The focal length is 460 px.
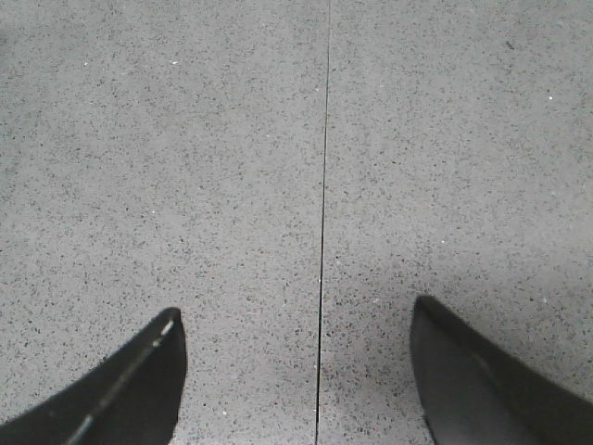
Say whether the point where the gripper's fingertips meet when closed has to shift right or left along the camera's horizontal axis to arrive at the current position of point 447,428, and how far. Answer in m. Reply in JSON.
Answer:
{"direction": "right", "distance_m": 0.028}

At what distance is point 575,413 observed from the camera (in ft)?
0.21

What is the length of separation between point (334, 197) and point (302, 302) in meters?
0.09

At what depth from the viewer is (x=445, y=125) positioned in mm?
404

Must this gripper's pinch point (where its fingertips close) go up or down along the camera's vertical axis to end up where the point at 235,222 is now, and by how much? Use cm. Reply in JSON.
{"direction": "up", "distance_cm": 2.3}

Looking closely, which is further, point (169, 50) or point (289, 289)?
point (169, 50)

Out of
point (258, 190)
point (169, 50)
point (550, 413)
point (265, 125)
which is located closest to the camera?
point (550, 413)

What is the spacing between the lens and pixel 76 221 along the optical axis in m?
0.41

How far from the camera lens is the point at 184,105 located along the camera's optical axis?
0.44 meters

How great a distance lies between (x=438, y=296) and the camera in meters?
0.35

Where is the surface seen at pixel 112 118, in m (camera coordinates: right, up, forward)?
(-0.176, 0.091, 0.446)

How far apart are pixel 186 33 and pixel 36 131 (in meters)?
0.18

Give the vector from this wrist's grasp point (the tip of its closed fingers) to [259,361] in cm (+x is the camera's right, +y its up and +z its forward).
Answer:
(-2.8, -8.0, 22.7)

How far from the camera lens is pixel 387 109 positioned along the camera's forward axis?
41.7 centimetres

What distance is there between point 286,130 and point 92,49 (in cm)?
23.6

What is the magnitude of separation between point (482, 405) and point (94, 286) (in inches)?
14.26

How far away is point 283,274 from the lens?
1.203 feet

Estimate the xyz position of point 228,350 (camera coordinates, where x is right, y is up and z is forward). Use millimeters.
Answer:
(-50, -106, 349)

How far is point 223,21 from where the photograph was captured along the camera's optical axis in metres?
0.48

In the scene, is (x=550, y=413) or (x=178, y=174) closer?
(x=550, y=413)

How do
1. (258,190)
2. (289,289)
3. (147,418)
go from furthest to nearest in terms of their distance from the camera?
(258,190) > (289,289) > (147,418)

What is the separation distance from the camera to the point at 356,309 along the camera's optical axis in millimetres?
350

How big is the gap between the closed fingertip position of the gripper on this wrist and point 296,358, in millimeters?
238

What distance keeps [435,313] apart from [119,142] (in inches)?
15.60

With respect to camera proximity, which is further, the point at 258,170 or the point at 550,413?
the point at 258,170

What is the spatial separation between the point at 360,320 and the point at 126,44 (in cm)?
36.8

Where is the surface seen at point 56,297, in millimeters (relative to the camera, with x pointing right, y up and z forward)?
(-196, -70, 380)
